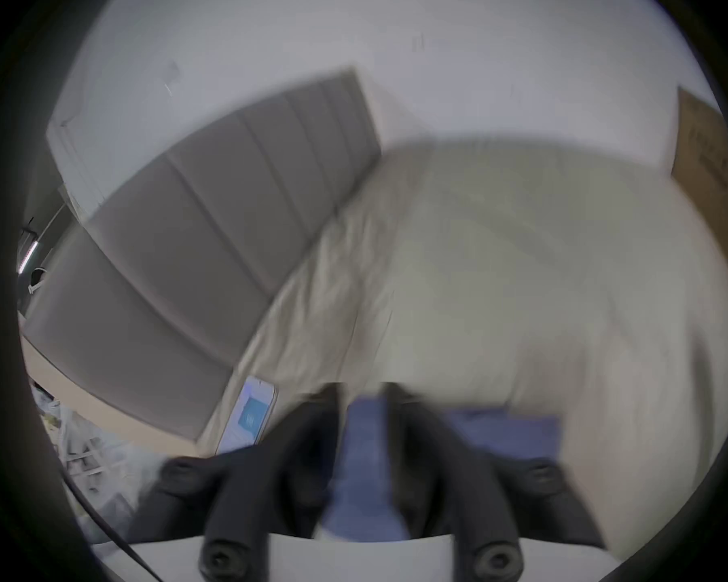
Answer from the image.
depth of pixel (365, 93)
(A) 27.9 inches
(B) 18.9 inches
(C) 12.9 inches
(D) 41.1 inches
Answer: A
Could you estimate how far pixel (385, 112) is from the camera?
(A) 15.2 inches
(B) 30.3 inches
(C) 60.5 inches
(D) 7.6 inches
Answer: B
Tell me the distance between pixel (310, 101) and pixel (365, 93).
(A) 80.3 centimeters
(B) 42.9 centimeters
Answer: B
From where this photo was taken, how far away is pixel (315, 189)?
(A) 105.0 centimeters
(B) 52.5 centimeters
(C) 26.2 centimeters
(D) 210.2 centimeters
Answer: B
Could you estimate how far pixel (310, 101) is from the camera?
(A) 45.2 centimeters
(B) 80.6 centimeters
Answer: A
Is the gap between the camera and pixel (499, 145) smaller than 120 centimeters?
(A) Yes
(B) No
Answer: A
